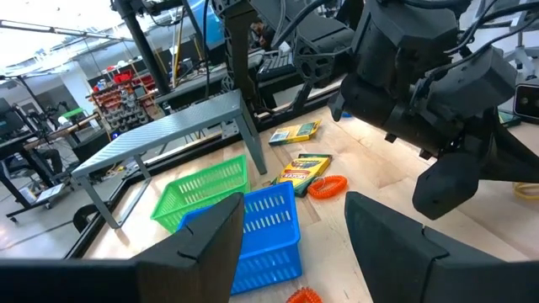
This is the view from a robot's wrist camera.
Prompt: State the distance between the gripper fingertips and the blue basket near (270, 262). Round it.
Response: Approximately 18 centimeters.

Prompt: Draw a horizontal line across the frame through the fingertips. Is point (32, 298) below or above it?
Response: In the frame, point (32, 298) is below the fingertips.

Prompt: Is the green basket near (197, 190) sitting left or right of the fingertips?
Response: Left.

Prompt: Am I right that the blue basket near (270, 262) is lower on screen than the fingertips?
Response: Yes.

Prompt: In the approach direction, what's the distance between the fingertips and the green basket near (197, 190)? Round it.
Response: Approximately 34 centimeters.

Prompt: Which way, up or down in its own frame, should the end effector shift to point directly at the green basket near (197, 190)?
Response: Down.

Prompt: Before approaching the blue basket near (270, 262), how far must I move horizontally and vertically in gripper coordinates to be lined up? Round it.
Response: Left: 1 centimeter / down: 13 centimeters.

